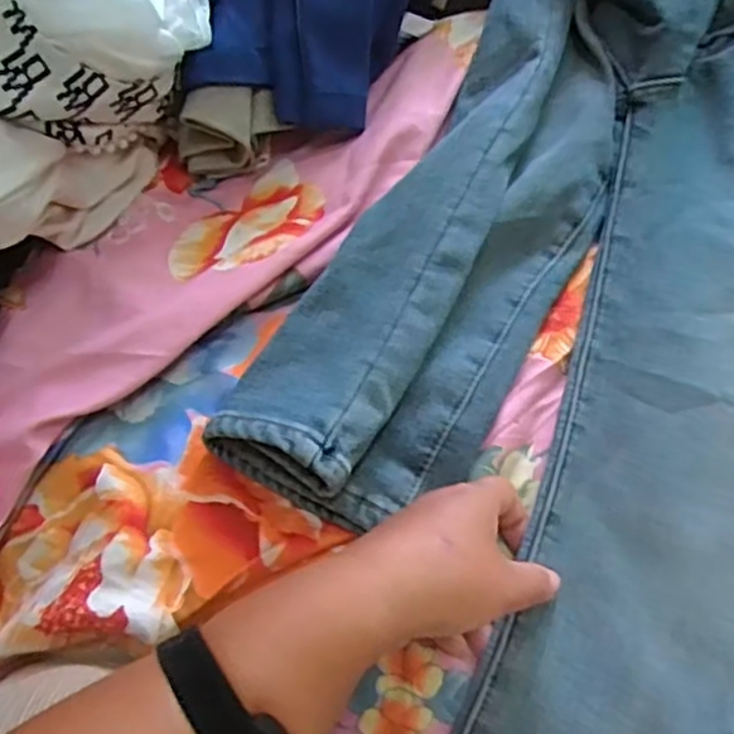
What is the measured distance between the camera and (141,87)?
0.488 metres

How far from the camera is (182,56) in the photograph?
0.493 meters

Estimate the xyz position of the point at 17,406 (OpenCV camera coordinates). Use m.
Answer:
(-0.208, 0.024, 0.455)

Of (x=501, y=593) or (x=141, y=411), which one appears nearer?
(x=501, y=593)

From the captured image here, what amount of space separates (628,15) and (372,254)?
286mm

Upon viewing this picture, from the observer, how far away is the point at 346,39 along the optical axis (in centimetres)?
54.3

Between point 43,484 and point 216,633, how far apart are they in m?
0.175

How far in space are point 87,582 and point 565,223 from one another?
1.210ft

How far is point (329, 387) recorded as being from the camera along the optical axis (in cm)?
44.4

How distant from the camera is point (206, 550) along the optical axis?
16.89 inches

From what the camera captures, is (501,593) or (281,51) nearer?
(501,593)

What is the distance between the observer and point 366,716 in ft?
1.350

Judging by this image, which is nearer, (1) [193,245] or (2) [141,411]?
(2) [141,411]

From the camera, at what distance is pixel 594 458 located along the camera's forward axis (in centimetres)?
46.4

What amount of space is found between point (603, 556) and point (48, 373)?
0.337 meters

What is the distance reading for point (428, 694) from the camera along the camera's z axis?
1.357 feet

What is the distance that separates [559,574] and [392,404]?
12.8cm

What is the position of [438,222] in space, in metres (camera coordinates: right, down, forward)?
(0.044, -0.091, 0.502)

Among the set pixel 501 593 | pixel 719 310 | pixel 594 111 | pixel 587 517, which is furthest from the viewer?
pixel 594 111

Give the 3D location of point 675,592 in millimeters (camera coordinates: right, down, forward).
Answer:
(164, 120, 436)

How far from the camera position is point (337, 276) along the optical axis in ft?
1.603

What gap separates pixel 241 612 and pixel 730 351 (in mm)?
334

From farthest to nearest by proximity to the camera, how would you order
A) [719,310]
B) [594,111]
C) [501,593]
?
1. [594,111]
2. [719,310]
3. [501,593]
